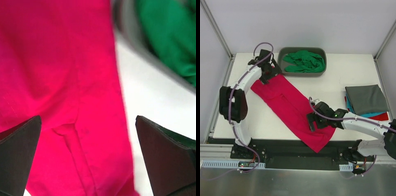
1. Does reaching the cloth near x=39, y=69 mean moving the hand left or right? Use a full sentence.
In this image, the cloth near x=39, y=69 sits on the gripper's left.
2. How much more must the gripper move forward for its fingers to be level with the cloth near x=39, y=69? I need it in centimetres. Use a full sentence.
The approach depth from the fingertips to the cloth near x=39, y=69 is about 9 cm.
